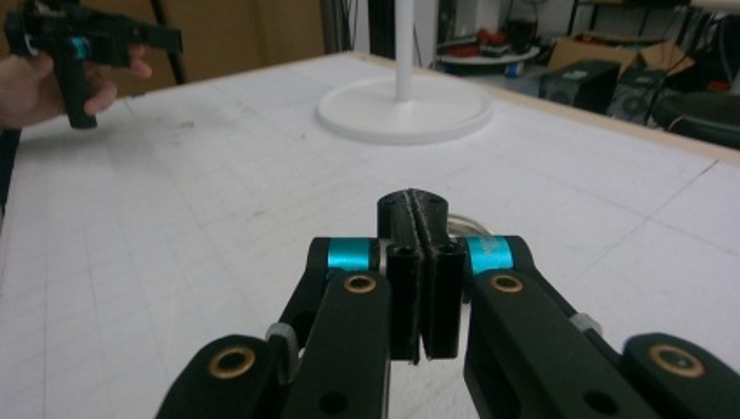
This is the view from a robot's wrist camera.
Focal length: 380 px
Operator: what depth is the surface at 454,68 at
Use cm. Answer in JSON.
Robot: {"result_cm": 295.0}
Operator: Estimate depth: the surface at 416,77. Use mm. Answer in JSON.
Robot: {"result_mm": 515}
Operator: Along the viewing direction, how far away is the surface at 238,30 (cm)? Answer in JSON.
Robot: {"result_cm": 178.9}
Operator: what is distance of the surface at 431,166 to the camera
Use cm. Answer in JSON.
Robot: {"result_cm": 33.8}
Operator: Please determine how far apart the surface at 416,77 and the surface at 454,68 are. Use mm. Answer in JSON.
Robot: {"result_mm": 2673}
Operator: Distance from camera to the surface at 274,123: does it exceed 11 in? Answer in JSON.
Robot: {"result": true}
